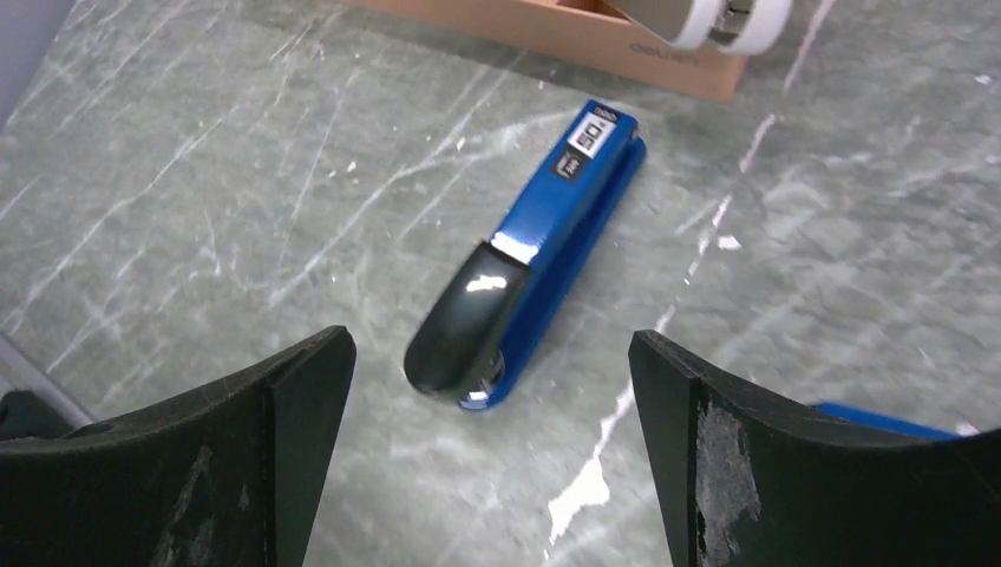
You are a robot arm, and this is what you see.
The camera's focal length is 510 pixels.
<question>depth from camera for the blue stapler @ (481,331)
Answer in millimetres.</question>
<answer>192</answer>
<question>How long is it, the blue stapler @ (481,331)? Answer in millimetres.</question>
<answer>140</answer>
